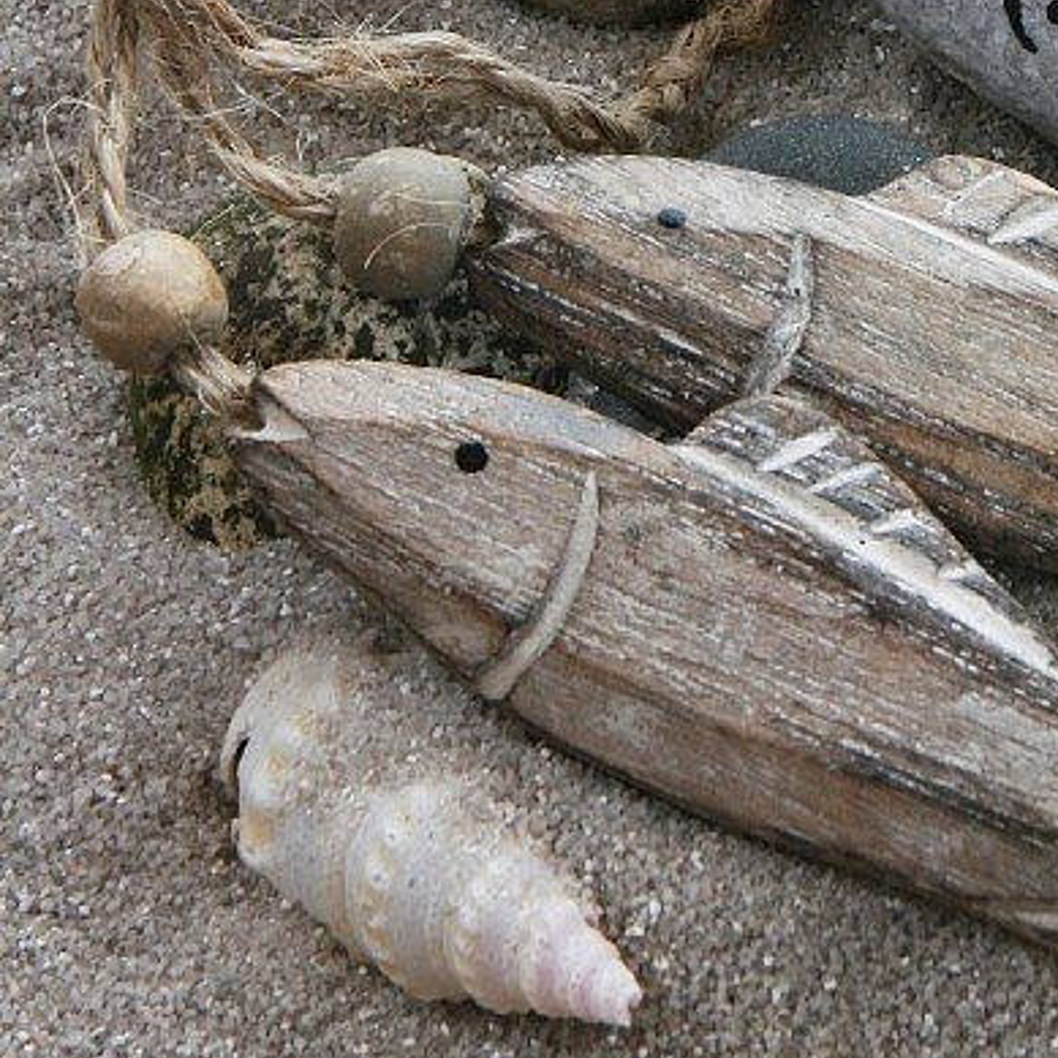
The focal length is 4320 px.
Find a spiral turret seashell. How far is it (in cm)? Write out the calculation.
Location: (406, 855)
Edge pixels: (237, 708), (624, 1026)
Apparent size = √((624 − 237)² + (1026 − 708)²) = 501 px
True size ≈ 3.9 cm
Depth = focal length × true size / apparent size = 4320 × 3.9 / 501 = 33.6 cm
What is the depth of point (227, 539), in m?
0.362
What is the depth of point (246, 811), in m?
0.342
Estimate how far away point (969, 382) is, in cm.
34.5
